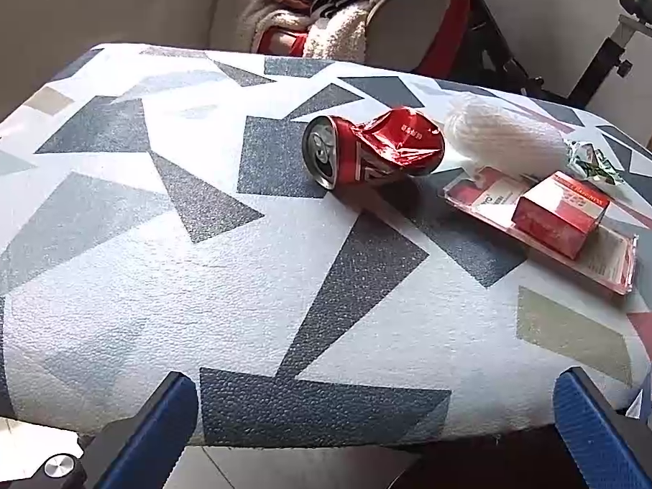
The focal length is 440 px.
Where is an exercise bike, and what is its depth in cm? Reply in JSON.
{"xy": [620, 39], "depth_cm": 100.4}
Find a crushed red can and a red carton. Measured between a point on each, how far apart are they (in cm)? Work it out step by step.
Crushed red can: at (376, 146), depth ≈ 31.7 cm
Red carton: at (563, 214), depth ≈ 29.7 cm
Gap across the image ≈ 14.3 cm
Depth gap = 31.7 - 29.7 = 2.0 cm
Straight-line distance = √(gap across the image² + depth gap²) = √(14.3² + 2.0²) = 14.4 cm
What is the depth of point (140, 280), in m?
0.222
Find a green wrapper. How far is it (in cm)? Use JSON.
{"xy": [591, 164], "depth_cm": 46.1}
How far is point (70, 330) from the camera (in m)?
0.182
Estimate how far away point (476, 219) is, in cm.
34.2
